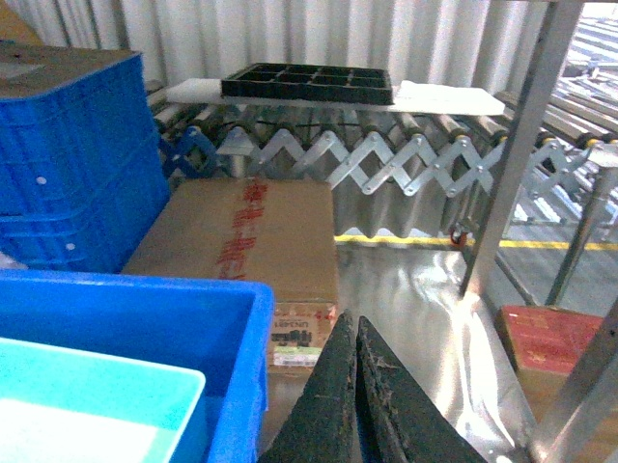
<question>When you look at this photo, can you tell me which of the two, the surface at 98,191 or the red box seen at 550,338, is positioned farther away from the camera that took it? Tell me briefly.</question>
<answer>It's the red box seen at 550,338.</answer>
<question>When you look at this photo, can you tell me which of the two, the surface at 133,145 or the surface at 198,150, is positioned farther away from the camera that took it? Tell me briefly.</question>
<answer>It's the surface at 198,150.</answer>
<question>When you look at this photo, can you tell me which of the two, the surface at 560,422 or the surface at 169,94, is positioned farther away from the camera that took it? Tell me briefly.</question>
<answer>It's the surface at 169,94.</answer>
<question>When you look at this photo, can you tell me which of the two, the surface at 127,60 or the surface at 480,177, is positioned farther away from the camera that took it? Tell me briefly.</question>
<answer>It's the surface at 480,177.</answer>
